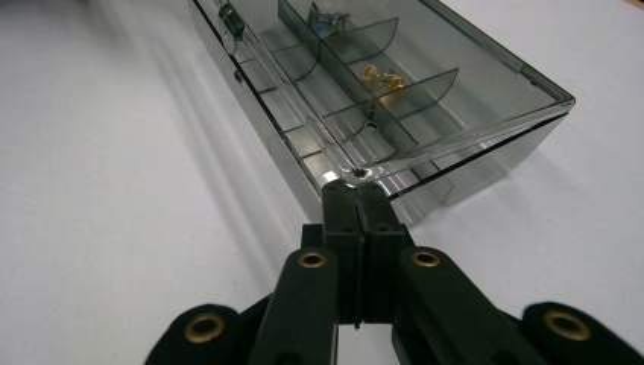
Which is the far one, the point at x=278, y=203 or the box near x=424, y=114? Of the point at x=278, y=203 and the box near x=424, y=114, the more remote from the camera is the box near x=424, y=114.
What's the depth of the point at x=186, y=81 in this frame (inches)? The point at x=186, y=81 is at a depth of 8.3 inches.
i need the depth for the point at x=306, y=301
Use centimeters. From the viewpoint of this photo, the point at x=306, y=301 is 5.8 centimeters away.
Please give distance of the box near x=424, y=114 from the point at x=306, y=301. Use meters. As the crow flies, the box near x=424, y=114 to the point at x=306, y=301 is 0.169 meters.
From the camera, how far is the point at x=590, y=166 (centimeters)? The camera is separated from the point at x=590, y=166 by 18.8 centimeters.
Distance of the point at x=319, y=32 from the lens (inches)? From where the picture was taken, the point at x=319, y=32 is about 9.3 inches away.
